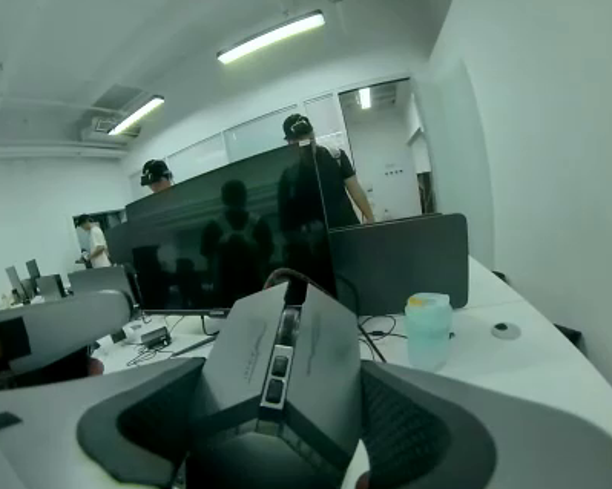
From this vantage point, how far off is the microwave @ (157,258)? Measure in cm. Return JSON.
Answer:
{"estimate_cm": null}
From the camera, how far is the surface at (278,331)? Measure in cm. Return JSON.
Answer:
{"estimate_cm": 10.5}
Say the depth of the mouse @ (275,437). Measure in cm. Return JSON.
Answer:
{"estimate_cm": 7.0}
